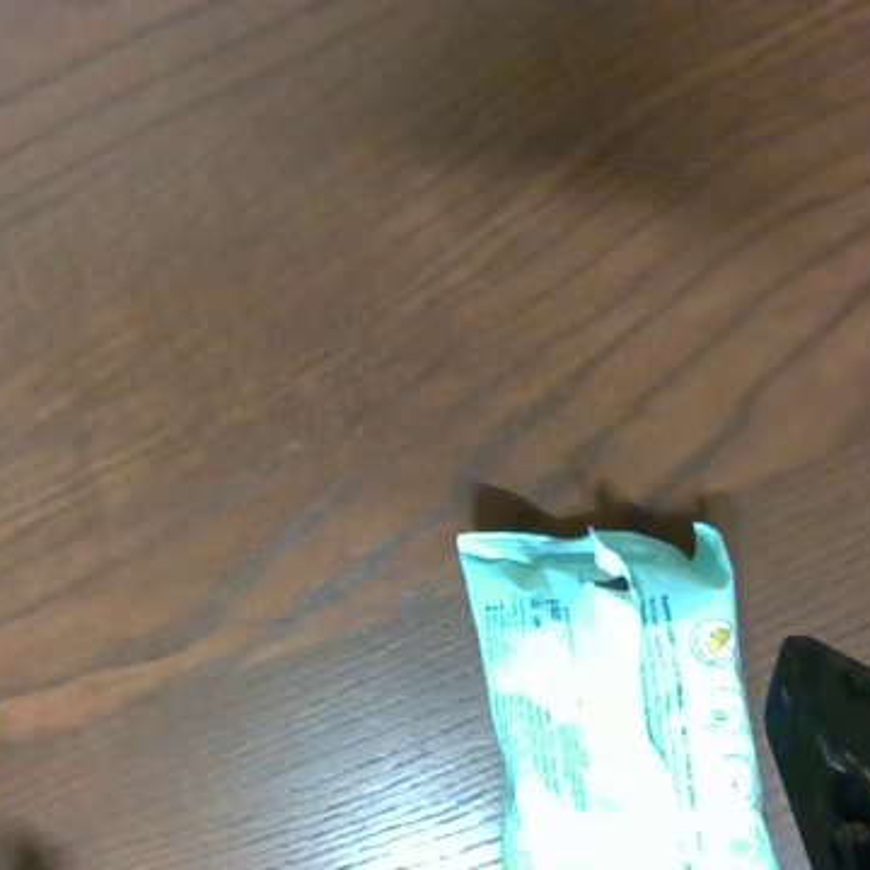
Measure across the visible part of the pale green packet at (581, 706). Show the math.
True size ≈ 6.9 cm
Edges: (494, 719), (742, 684)
Size in the image = √((742 - 494)² + (719 - 684)²) = 250 px
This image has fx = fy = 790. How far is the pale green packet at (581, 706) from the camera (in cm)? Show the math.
Distance = focal length × true size / size in the image = 790 × 6.9 / 250 = 21.8 cm
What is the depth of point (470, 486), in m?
0.255
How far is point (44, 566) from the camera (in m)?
0.297
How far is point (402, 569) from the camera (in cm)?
26.1
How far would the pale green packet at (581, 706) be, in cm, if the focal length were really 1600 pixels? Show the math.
Distance = focal length × true size / size in the image = 1600 × 6.9 / 250 = 44.2 cm
